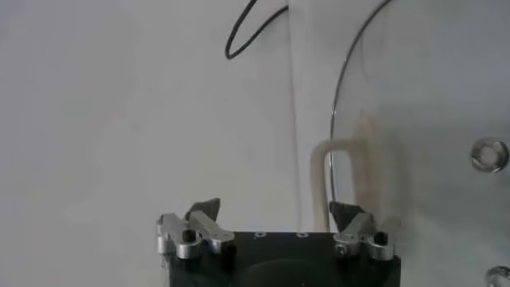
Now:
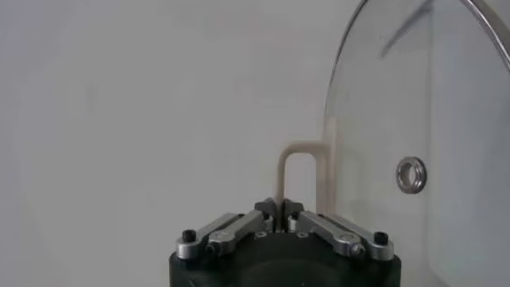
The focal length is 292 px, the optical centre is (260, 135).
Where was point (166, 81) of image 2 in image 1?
[13, 95]
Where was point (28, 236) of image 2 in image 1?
out of view
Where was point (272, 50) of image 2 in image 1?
[126, 57]
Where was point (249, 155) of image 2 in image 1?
[112, 163]
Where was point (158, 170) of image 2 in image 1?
[15, 188]
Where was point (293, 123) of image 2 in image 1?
[154, 128]
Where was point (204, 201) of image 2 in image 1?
[69, 214]
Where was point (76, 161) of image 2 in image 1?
out of view
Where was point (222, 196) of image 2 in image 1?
[88, 207]
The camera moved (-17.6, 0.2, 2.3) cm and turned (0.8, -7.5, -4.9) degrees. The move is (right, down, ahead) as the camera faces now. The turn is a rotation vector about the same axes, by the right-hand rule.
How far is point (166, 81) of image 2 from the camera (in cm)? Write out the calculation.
In image 1: (13, 95)
Lens distortion: small
Corrected for the turn = (13, 95) rotated by (-0.8, 7.5, 4.9) degrees = (76, 85)
Disparity in x = 76 - 166 = -90 px
Pixels from centre = 76 - 260 = -184 px
Depth = (focal length × move right - pixels from centre × move ahead) / disparity = (292 × (-17.6) - (-184) × 2.3) / (-90) = (-5139.2 - (-423.2)) / (-90) = -4716 / (-90) = 52.4 cm
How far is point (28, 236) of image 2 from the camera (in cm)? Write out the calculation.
In image 1: out of view, so can't triangulate
Estimated depth ≈ 53.1 cm
